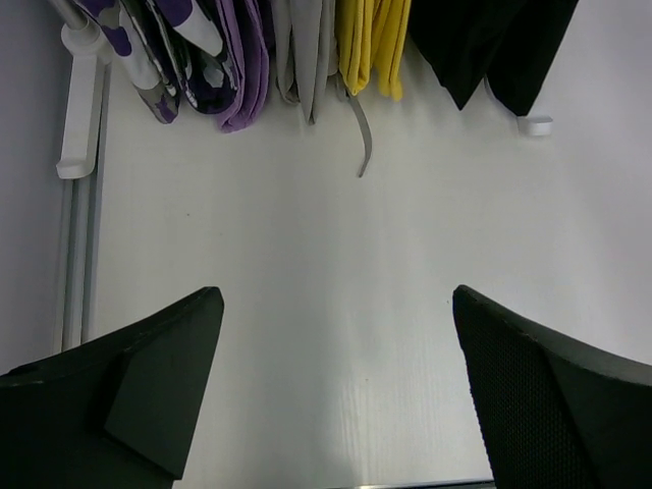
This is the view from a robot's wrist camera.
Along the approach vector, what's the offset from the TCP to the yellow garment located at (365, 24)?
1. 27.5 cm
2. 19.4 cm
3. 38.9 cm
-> 1. 27.5 cm
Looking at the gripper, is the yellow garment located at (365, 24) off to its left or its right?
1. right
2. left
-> 1. right
